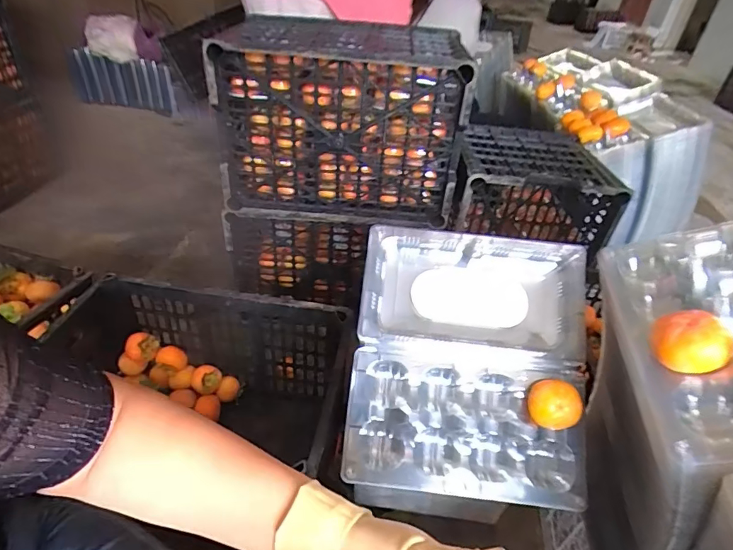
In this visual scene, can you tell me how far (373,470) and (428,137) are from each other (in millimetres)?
659

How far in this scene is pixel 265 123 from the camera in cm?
92.6

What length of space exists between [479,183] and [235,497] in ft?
2.51

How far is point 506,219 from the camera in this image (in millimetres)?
1008

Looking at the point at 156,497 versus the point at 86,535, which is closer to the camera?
the point at 156,497

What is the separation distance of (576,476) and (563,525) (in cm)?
39.1

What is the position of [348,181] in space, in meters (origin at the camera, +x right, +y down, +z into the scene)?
(-0.040, -0.209, 1.000)

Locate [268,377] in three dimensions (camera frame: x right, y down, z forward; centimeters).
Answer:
(-22.2, 23.2, 101.3)

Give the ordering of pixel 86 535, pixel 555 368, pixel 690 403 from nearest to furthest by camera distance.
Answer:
pixel 690 403 → pixel 86 535 → pixel 555 368

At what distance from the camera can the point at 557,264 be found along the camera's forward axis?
0.55 meters

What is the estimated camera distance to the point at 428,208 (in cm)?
101.6

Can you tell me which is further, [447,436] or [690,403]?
[447,436]

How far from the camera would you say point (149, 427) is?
1.089ft

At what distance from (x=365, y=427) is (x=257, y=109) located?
68.8 cm

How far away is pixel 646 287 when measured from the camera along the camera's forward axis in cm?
45.7

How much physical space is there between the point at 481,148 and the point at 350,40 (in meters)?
0.38

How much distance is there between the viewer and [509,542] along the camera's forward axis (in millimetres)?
799

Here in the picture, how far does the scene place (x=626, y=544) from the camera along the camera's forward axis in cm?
55.7

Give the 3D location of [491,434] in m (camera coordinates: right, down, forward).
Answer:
(0.139, 0.178, 0.498)

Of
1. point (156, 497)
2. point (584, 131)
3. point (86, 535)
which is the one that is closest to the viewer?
point (156, 497)

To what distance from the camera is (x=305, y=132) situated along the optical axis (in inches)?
36.49

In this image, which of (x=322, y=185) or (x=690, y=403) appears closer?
(x=690, y=403)

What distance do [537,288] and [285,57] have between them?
22.99 inches
